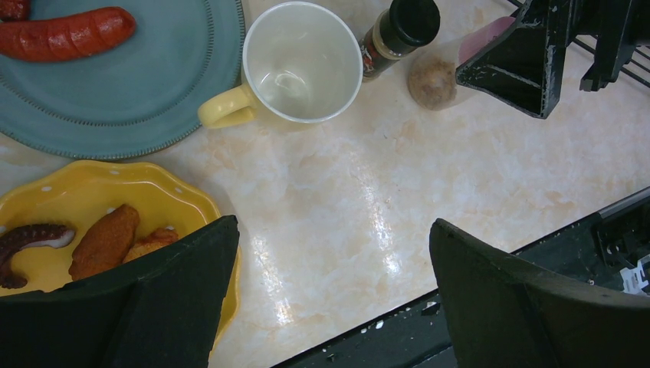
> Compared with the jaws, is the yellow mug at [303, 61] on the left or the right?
left
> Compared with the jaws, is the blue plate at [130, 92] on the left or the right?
left
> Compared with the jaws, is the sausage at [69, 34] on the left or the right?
left
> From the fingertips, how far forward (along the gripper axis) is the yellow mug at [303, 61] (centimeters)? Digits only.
18.2
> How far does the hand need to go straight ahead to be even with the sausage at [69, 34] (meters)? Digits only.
0.154
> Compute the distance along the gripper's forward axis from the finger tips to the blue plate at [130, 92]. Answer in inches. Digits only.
6.0
